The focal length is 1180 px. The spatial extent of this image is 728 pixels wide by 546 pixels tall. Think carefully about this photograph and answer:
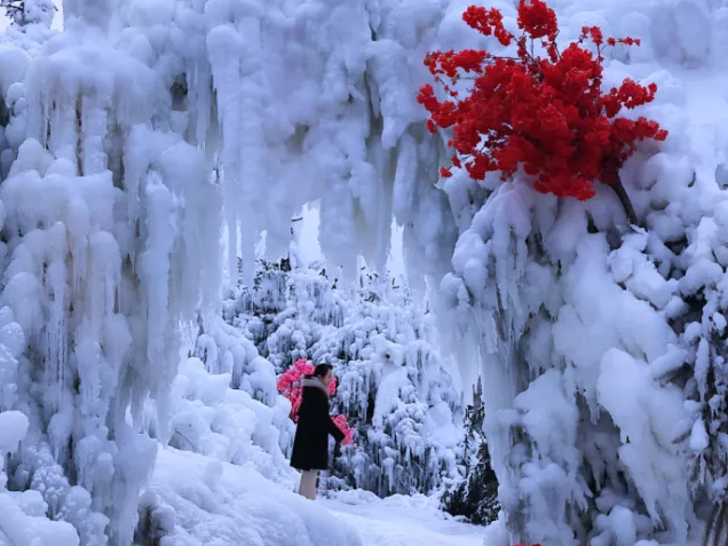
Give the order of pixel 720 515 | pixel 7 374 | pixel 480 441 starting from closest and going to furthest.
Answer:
1. pixel 720 515
2. pixel 7 374
3. pixel 480 441

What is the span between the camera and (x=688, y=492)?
194 inches

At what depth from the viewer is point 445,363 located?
5.79 m

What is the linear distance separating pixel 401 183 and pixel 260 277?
1167 cm

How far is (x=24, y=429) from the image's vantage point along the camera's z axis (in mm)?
5109

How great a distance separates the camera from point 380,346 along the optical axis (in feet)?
53.3

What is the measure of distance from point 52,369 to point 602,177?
305 centimetres

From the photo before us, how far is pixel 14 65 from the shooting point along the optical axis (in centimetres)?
661

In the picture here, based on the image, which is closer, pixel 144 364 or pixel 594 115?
pixel 594 115

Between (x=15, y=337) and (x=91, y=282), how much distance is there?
1.63 feet

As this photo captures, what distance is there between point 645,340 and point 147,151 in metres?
2.77

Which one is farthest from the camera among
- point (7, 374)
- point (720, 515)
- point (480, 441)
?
point (480, 441)

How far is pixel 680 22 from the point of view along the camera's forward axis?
5799 mm

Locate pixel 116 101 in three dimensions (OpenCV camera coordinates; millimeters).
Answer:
(-1324, -917, 6273)

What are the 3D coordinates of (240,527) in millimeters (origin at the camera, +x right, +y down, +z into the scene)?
(-916, 1895, 8638)

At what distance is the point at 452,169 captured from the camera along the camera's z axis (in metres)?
5.84

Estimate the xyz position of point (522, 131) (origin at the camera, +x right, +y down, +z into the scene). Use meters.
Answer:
(0.68, -0.61, 5.17)

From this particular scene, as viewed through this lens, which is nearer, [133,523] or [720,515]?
[720,515]

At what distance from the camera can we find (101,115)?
627 cm

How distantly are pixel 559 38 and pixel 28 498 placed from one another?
128 inches

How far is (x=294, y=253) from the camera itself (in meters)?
17.6

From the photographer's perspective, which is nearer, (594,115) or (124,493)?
(594,115)

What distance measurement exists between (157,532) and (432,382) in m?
8.81
